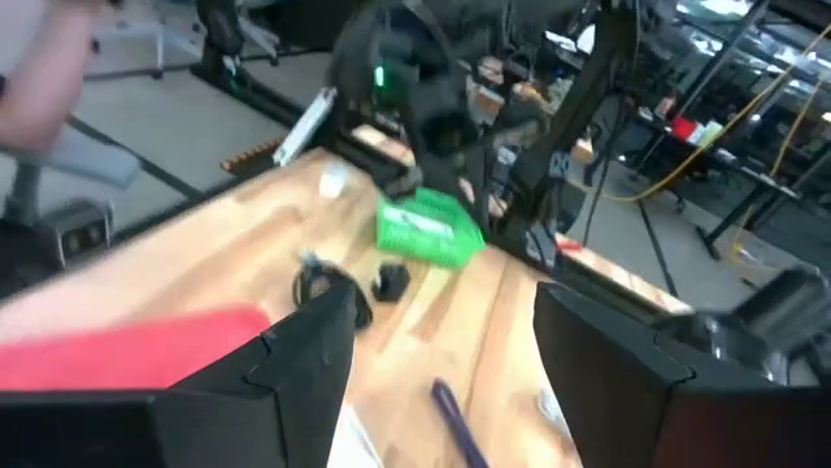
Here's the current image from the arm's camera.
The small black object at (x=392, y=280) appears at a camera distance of 481 mm.
